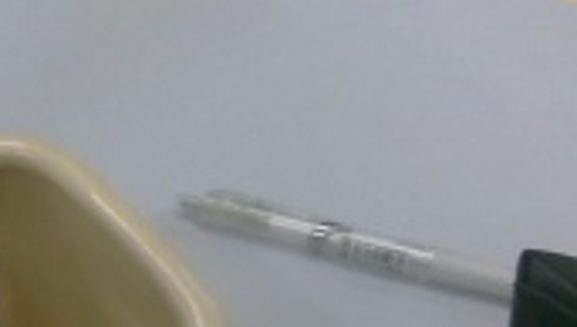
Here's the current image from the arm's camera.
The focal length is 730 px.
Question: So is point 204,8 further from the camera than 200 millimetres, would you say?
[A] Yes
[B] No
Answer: [A] Yes

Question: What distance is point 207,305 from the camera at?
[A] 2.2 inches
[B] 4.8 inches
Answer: [B] 4.8 inches

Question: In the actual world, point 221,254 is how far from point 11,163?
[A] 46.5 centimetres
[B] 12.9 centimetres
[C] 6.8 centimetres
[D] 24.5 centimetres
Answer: [B] 12.9 centimetres

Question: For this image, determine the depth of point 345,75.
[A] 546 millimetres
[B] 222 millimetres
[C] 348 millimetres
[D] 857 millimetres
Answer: [C] 348 millimetres

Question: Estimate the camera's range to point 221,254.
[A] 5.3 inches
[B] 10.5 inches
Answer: [B] 10.5 inches

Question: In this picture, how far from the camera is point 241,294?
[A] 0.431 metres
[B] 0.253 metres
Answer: [B] 0.253 metres

